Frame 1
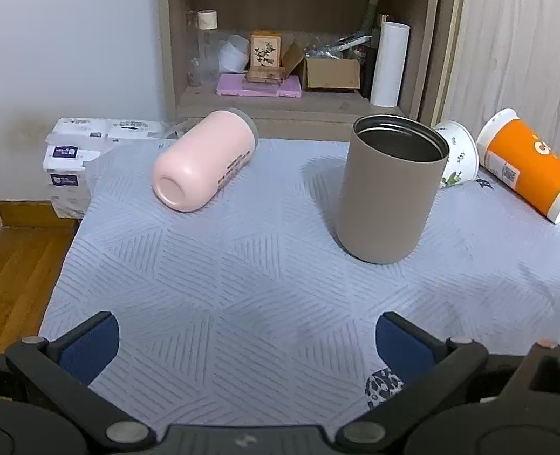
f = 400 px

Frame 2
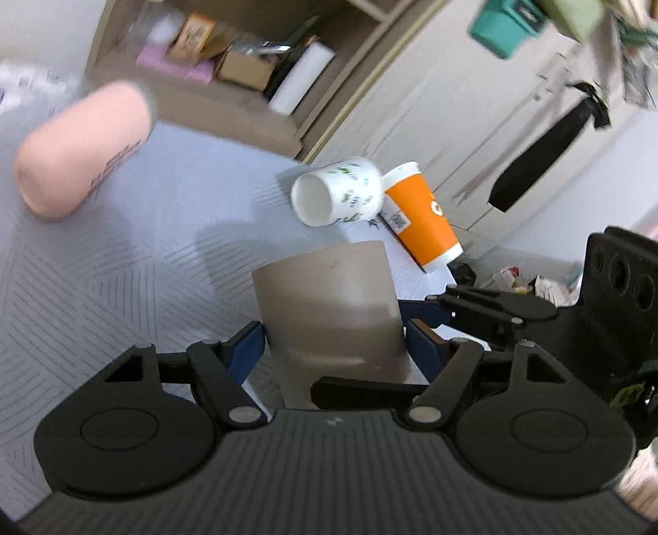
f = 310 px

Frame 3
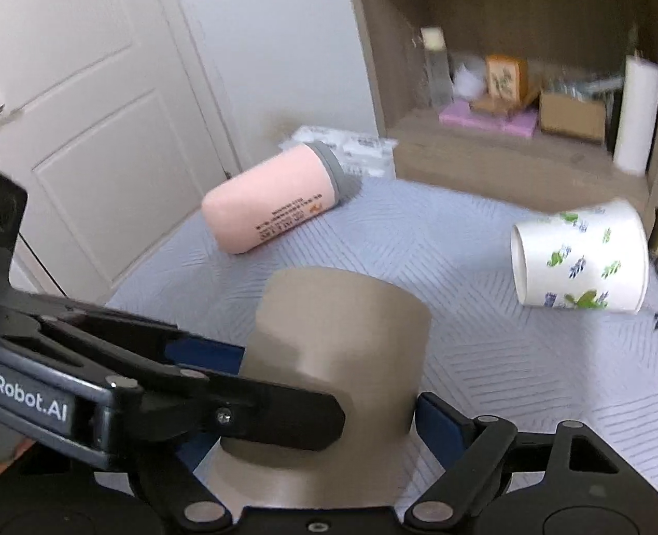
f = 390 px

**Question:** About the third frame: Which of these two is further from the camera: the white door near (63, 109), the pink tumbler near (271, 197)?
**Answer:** The white door.

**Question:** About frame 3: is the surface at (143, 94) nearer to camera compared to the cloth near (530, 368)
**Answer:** No.

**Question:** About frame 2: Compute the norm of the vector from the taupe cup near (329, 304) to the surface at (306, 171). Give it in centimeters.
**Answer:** 27.3 cm.

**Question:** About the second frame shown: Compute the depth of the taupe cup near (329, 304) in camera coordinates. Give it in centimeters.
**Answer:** 12.7 cm.

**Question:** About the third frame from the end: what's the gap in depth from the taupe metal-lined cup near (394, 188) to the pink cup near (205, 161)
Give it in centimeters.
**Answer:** 6.8 cm.

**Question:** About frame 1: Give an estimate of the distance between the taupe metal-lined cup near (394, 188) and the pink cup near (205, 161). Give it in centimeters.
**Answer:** 16.5 cm.

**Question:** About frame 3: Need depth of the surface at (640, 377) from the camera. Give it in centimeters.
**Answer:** 17.6 cm.

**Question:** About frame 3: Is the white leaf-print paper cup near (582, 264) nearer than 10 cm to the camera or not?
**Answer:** No.

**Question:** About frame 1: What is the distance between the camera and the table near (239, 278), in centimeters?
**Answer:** 30.8 cm.

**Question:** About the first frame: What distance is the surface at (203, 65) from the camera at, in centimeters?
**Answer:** 83.0 cm.

